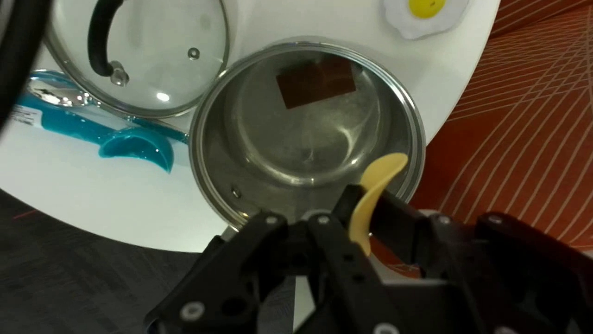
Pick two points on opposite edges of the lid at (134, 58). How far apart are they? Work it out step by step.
True size ≈ 16.1 cm
Opposite edges: (55, 58), (226, 58)
Size in the image = 226 - 55 = 171 px
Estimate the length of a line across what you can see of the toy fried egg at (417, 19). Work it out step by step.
True size ≈ 6.1 cm
Opposite edges: (387, 19), (459, 19)
Size in the image = 459 - 387 = 72 px
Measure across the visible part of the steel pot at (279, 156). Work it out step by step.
True size ≈ 17.1 cm
Opposite edges: (189, 149), (416, 109)
Size in the image = √((416 - 189)² + (149 - 109)²) = 230 px
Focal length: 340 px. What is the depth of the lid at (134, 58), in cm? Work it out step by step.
Distance = focal length · true size / size in the image = 340 · 16.1 / 171 = 32.0 cm
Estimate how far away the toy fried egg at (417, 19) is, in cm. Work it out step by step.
Distance = focal length · true size / size in the image = 340 · 6.1 / 72 = 28.8 cm
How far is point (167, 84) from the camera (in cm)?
33.3
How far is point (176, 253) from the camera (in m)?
1.44
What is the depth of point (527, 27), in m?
0.53
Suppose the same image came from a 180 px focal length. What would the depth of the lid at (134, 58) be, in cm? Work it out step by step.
Distance = focal length · true size / size in the image = 180 · 16.1 / 171 = 16.9 cm
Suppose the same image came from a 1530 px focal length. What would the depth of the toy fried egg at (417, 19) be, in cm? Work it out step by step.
Distance = focal length · true size / size in the image = 1530 · 6.1 / 72 = 129.6 cm
